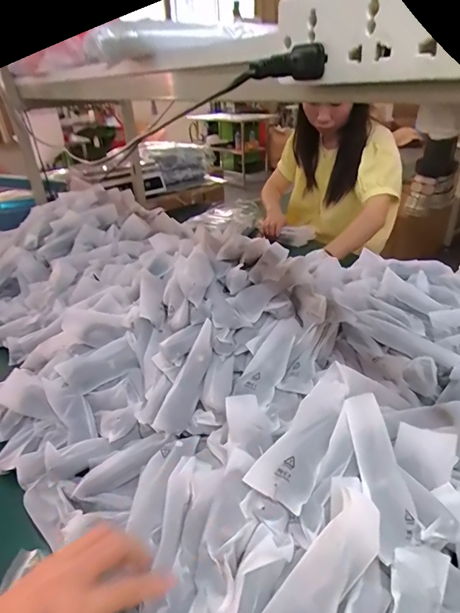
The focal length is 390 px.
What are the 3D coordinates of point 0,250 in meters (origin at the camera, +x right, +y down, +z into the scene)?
(-0.627, -0.154, 1.077)

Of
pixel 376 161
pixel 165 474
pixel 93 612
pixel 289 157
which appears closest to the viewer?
pixel 93 612

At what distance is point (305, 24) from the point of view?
0.792 feet

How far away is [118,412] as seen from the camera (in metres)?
0.521

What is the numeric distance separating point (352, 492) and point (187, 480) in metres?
0.174

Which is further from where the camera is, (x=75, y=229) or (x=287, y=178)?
(x=287, y=178)

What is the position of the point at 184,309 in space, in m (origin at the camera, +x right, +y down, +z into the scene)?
(-0.069, 0.005, 0.600)

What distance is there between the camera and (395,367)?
52.0 centimetres

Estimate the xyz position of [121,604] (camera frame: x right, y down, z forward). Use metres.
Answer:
(-0.081, 0.222, 0.295)

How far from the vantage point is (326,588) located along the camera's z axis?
1.064 ft

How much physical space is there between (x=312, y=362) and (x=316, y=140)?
92.5 centimetres

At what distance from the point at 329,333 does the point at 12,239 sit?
0.910 metres

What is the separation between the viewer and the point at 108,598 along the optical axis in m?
0.292

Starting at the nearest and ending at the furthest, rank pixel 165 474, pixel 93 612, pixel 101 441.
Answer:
pixel 93 612
pixel 165 474
pixel 101 441

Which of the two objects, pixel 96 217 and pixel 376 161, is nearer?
pixel 96 217

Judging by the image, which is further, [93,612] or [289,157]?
[289,157]

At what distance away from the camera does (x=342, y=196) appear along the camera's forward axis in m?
1.178

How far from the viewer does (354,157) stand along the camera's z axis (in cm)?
111.0

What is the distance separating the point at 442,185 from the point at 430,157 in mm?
32

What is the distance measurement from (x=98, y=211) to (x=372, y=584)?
3.077 ft

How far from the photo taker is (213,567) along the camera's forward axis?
0.375m

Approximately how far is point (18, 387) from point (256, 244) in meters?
0.441

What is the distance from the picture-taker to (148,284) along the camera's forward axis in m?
0.678
